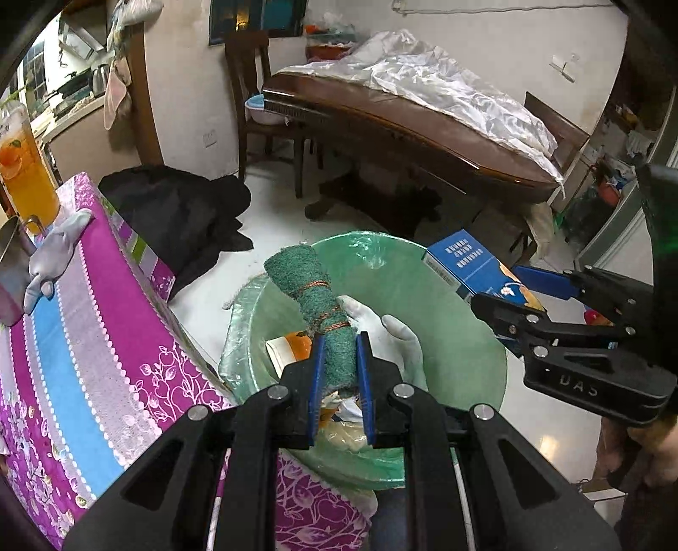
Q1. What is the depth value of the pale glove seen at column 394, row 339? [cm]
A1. 32.3 cm

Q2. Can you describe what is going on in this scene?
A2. A black gripper with blue tips holds a rolled green bundle over a round bin with a green liner, while a second gripper at the right holds a blue box. A colourful striped cloth covers the surface on the left. Behind the bin are a dark wooden table and chairs on a pale floor.

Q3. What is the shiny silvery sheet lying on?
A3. The dark wooden table

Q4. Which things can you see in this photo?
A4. I can see two black grippers, a rolled green bundle, a blue box, a lined bin, a striped cloth, a pitcher of orange liquid, a dark wooden table, chairs and a silvery sheet.

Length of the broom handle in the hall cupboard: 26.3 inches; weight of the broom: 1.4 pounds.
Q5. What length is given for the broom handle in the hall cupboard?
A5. The broom handle's length is given as 26.3 inches.

